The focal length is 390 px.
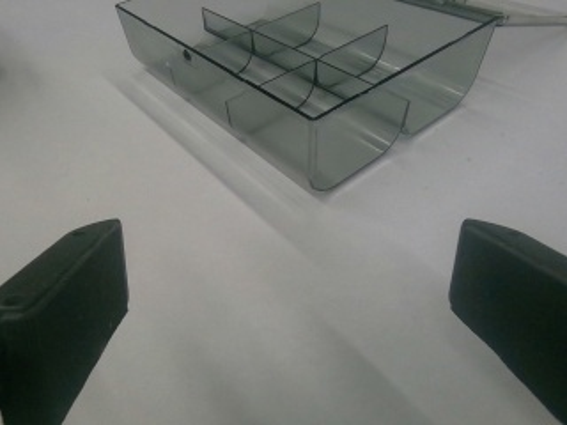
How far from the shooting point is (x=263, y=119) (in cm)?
16.8

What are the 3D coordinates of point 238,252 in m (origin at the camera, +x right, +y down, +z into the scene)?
(-0.019, 0.016, 0.157)

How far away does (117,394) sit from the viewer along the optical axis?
0.390ft

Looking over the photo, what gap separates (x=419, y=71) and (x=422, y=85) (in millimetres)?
11

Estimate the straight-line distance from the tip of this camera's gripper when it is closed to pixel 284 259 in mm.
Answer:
43

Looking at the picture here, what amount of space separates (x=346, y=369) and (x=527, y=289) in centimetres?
6.5

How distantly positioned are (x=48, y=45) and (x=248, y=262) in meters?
0.29

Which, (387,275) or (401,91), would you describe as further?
(401,91)

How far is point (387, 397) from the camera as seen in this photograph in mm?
119

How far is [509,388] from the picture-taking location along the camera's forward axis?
0.12 meters

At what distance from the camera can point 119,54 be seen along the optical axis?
288mm

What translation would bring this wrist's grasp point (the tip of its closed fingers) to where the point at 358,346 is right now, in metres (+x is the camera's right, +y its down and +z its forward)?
(0.026, 0.038, 0.017)

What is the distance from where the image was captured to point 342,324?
0.14m

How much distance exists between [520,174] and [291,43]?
16.7cm

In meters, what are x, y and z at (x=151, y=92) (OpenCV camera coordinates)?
(-0.087, -0.079, 0.246)

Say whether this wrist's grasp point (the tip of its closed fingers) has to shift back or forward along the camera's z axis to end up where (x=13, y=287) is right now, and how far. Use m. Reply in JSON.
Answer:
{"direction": "back", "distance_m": 0.054}

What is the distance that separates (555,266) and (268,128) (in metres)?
0.12

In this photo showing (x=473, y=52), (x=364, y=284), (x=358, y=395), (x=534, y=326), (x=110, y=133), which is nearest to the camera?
(x=534, y=326)

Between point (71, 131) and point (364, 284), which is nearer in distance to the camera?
point (364, 284)

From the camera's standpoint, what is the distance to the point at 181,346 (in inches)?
5.11

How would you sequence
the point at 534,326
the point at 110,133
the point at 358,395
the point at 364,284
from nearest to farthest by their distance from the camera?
the point at 534,326, the point at 358,395, the point at 364,284, the point at 110,133

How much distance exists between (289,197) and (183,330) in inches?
2.98

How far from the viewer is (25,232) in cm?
16.5

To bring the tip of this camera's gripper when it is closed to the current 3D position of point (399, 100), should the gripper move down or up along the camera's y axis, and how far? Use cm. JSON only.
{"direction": "up", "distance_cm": 5.5}

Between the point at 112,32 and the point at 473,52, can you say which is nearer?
the point at 473,52

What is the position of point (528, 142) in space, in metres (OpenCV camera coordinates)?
(0.120, -0.034, 0.200)

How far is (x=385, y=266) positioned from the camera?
15.2 centimetres
